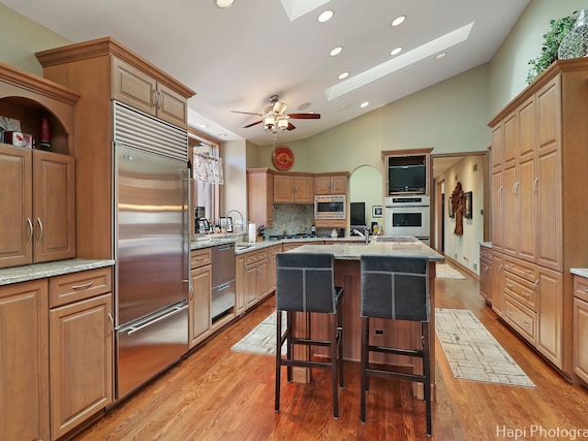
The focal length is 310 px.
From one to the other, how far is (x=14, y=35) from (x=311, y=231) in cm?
532

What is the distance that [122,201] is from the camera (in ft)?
6.96

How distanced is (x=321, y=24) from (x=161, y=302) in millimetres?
3054

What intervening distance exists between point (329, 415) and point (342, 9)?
3497mm

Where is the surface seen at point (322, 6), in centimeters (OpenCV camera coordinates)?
(27, -201, 295)

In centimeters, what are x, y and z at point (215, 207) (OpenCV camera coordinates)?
(-139, -24, 552)

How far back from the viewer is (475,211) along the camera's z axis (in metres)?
6.83

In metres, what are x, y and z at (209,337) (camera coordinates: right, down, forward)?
(-0.90, 1.24, 3.31)

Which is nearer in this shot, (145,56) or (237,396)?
(237,396)

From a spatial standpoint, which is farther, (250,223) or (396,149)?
(396,149)

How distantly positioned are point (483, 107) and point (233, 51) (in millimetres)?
5246

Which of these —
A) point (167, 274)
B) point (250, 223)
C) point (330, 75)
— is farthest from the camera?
point (250, 223)

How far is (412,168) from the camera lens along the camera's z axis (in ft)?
20.1

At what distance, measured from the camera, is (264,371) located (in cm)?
264

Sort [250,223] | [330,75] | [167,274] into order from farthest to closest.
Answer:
[250,223], [330,75], [167,274]

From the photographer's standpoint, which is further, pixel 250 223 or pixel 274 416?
pixel 250 223

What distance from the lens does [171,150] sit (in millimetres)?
2618

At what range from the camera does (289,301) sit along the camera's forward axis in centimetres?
214

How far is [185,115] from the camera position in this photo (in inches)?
111

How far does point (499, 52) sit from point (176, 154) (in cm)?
595

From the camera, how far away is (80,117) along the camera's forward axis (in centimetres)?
211

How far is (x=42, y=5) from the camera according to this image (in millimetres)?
2030

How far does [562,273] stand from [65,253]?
3.66m
